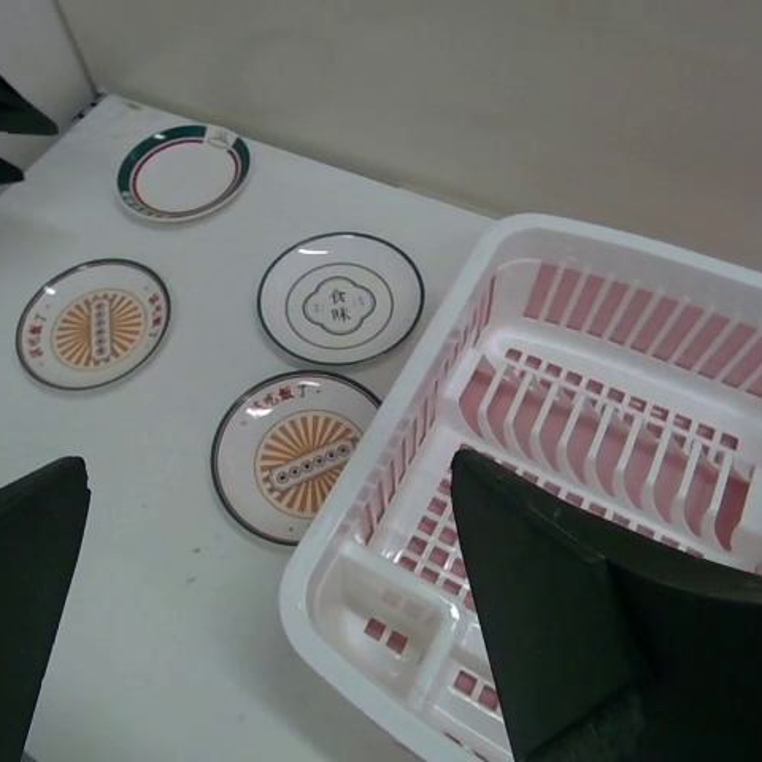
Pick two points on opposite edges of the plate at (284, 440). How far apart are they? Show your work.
Actual size ≈ 16.9 cm
Edge pixels: (236, 521), (325, 374)
Size in pixels = √((325 - 236)² + (521 - 374)²) = 172 px
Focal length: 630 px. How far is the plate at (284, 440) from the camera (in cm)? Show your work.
Distance from the camera = focal length · actual size / size in pixels = 630 · 16.9 / 172 = 61.9 cm
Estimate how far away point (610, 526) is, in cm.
9.5
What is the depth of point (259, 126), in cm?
82.7
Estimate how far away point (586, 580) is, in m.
0.080
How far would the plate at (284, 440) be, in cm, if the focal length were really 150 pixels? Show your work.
Distance from the camera = focal length · actual size / size in pixels = 150 · 16.9 / 172 = 14.7 cm
